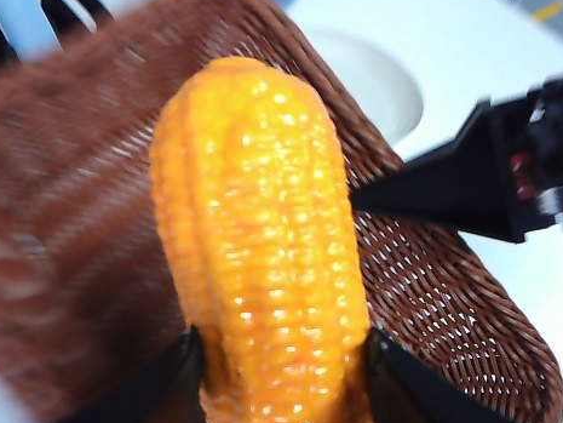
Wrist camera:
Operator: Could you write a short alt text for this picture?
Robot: A shiny yellow-orange corn cob up close in front of a brown woven basket, with black gripper parts nearby.
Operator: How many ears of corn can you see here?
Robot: There is one ear of corn.
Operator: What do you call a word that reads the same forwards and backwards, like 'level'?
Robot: It's called a palindrome.
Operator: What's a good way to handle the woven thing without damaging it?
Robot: Lift it gently by its sturdy rim with an even grip, and avoid pulling on individual strands of the weave.
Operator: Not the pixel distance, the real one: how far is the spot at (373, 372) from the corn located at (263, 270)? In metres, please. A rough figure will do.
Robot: 0.03 metres.
